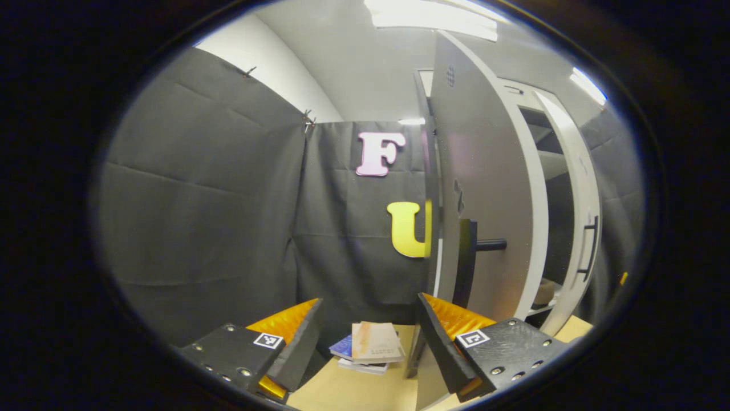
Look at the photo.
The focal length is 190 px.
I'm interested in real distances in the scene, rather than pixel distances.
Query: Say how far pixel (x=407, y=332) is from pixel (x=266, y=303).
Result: 73.5cm
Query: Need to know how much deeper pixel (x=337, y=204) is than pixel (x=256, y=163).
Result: 25.0cm
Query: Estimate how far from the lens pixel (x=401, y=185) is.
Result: 98.1cm
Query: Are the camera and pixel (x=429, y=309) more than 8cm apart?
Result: Yes
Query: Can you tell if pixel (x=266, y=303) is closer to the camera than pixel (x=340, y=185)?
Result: Yes
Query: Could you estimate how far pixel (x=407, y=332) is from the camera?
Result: 72.1cm
